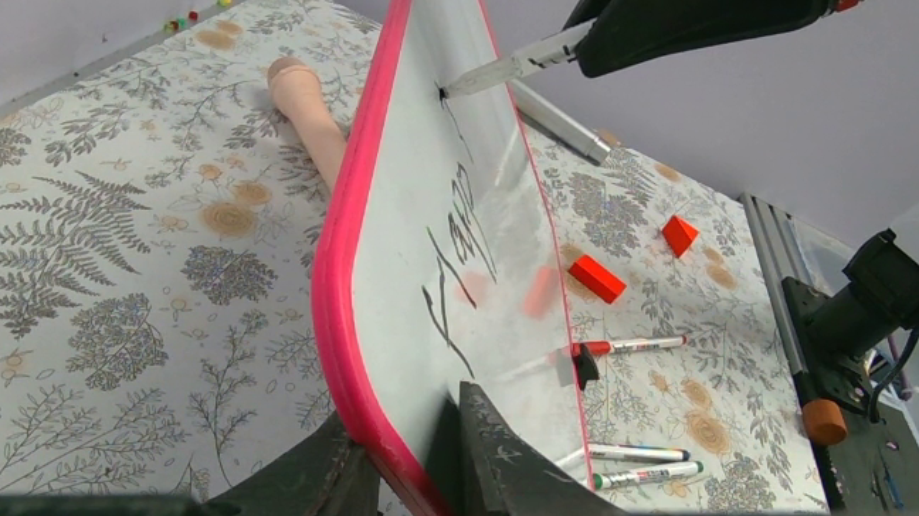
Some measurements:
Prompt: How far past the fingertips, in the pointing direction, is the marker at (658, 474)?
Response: 11.1 cm.

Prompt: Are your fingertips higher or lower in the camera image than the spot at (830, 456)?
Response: Higher.

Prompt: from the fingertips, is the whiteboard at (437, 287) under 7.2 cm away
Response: Yes.

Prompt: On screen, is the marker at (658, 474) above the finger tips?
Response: No.

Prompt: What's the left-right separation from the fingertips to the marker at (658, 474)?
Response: 16.7 cm right.

